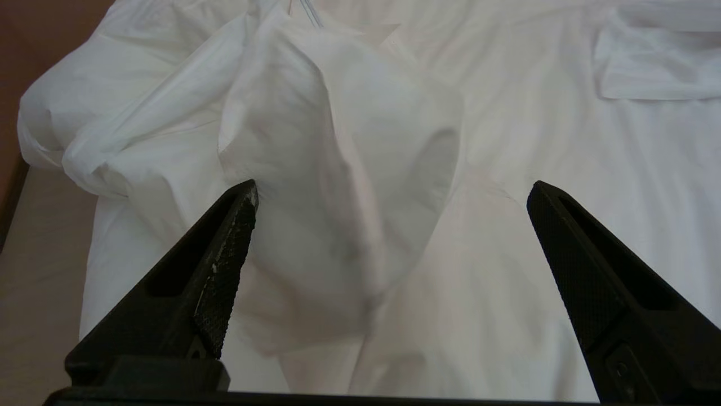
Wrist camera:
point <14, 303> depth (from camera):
1054 millimetres.
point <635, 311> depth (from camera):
74 millimetres.
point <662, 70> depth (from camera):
449 millimetres.
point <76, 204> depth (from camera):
1295 millimetres.
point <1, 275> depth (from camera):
1122 millimetres.
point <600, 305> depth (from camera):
85 millimetres.
